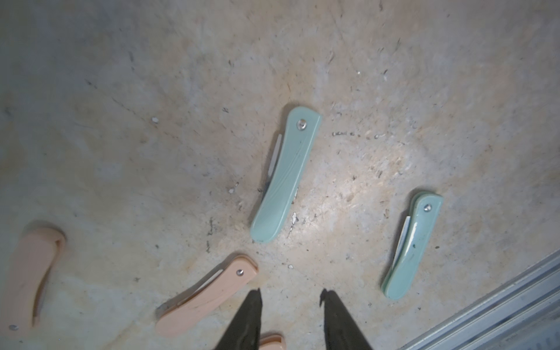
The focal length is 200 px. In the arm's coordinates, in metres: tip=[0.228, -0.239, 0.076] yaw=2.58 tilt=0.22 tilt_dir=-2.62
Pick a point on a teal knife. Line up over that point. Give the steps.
Teal knife: at (285, 176)
Where the gripper would land: (278, 234)
Offset right in the picture ≈ 0.005 m
Offset up in the picture ≈ 0.042 m
Picture right, in the arm's axes = (cos(yaw), sin(yaw)) = (cos(2.58), sin(2.58)) = (-0.846, 0.533)
Picture up, in the arm's axes = (-sin(yaw), cos(yaw)) = (-0.533, -0.846)
Move = offset right * picture right + offset up * picture up = 0.005 * (-0.846, 0.533) + 0.042 * (-0.533, -0.846) = (-0.027, -0.033) m
New position = tip + move = (0.228, -0.239) + (-0.027, -0.033) = (0.201, -0.272) m
Distance to move = sqrt((-0.027)^2 + (-0.033)^2) = 0.043 m
Lined up before moving (within 0.02 m)? 0.043 >= 0.02, so no
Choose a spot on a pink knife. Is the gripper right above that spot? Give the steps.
Pink knife: at (209, 297)
Where the gripper would land: (278, 234)
Offset right in the picture ≈ -0.057 m
Offset up in the picture ≈ -0.050 m
Picture right, in the arm's axes = (cos(yaw), sin(yaw)) = (cos(2.58), sin(2.58)) = (-0.846, 0.533)
Picture up, in the arm's axes = (-sin(yaw), cos(yaw)) = (-0.533, -0.846)
Move = offset right * picture right + offset up * picture up = -0.057 * (-0.846, 0.533) + (-0.050) * (-0.533, -0.846) = (0.075, 0.012) m
New position = tip + move = (0.228, -0.239) + (0.075, 0.012) = (0.303, -0.227) m
Distance to move = sqrt(0.075^2 + 0.012^2) = 0.076 m
Lined up (within 0.02 m)? 0.076 >= 0.02, so no
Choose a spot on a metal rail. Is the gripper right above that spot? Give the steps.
Metal rail: at (499, 306)
Where the gripper would land: (278, 234)
Offset right in the picture ≈ 0.234 m
Offset up in the picture ≈ -0.097 m
Picture right, in the arm's axes = (cos(yaw), sin(yaw)) = (cos(2.58), sin(2.58)) = (-0.846, 0.533)
Picture up, in the arm's axes = (-sin(yaw), cos(yaw)) = (-0.533, -0.846)
Move = offset right * picture right + offset up * picture up = 0.234 * (-0.846, 0.533) + (-0.097) * (-0.533, -0.846) = (-0.146, 0.207) m
New position = tip + move = (0.228, -0.239) + (-0.146, 0.207) = (0.082, -0.032) m
Distance to move = sqrt((-0.146)^2 + 0.207^2) = 0.253 m
Lined up (within 0.02 m)? 0.253 >= 0.02, so no
